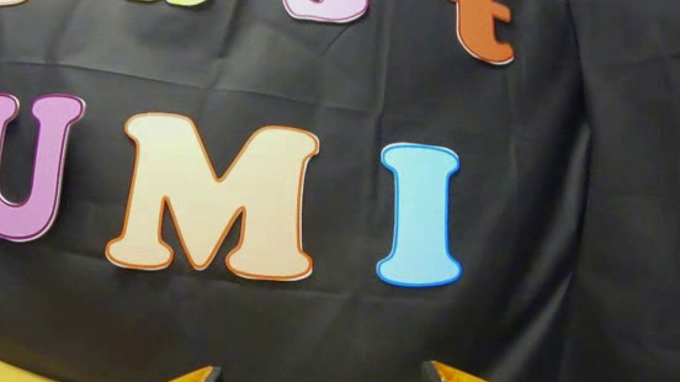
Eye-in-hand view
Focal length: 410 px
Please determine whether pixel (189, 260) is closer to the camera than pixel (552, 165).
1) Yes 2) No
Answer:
1
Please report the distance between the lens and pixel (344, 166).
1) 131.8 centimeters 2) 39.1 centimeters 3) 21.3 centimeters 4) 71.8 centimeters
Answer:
4
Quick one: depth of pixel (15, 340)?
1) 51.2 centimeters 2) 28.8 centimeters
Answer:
1
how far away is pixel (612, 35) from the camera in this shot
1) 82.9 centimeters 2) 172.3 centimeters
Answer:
1
